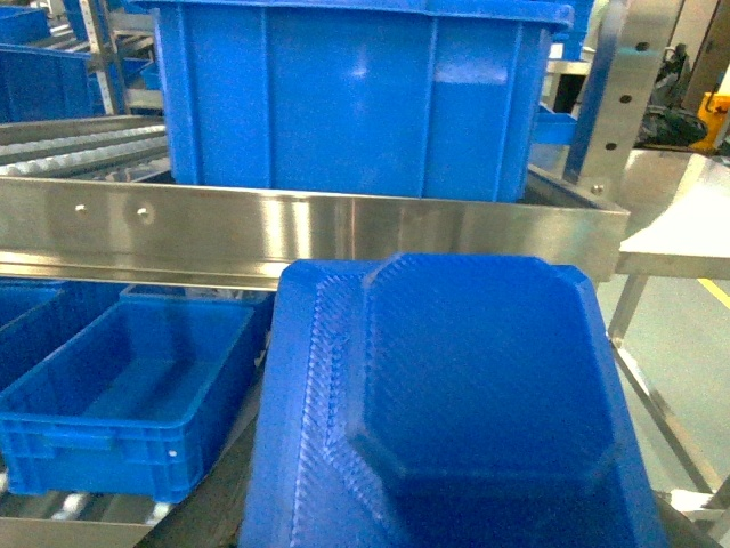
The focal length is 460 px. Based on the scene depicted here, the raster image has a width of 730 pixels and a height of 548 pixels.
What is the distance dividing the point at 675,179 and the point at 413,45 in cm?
87.1

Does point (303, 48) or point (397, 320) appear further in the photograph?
point (303, 48)

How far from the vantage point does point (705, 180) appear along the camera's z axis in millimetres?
984

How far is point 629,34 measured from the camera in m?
0.453

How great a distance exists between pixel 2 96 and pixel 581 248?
3.727 feet

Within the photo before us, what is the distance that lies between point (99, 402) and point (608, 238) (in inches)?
39.06

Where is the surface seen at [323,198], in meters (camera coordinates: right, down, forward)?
(-0.046, -0.076, 0.400)

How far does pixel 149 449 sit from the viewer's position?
27.61 inches

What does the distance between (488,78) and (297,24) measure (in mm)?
159

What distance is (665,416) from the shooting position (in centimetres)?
118.9

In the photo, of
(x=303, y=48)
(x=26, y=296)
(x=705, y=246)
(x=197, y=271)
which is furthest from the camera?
(x=26, y=296)

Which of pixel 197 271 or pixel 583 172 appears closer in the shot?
pixel 197 271

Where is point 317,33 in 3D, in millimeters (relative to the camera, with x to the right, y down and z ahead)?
(-46, -199, 361)

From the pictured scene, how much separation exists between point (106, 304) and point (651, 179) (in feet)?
4.589

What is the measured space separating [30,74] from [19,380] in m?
0.685

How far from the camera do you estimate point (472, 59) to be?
36.8 cm

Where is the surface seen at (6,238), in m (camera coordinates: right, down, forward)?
(-0.345, -0.045, 0.427)

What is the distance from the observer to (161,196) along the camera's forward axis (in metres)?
0.404

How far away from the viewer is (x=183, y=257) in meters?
0.429

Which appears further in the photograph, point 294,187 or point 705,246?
point 705,246

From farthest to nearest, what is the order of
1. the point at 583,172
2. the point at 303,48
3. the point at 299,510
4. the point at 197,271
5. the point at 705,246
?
the point at 705,246, the point at 583,172, the point at 197,271, the point at 303,48, the point at 299,510

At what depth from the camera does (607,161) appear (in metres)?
0.522

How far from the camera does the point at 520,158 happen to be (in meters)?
0.404
